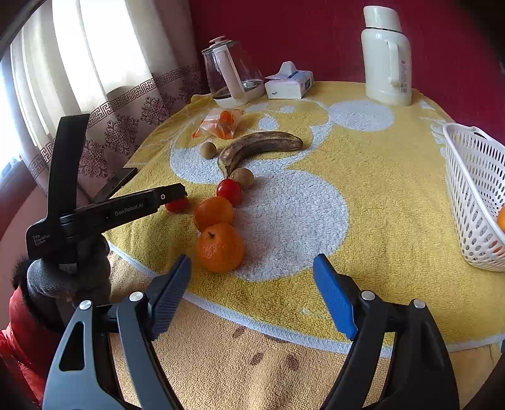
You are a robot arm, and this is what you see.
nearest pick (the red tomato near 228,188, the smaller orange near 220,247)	The smaller orange.
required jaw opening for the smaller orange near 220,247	1.5 inches.
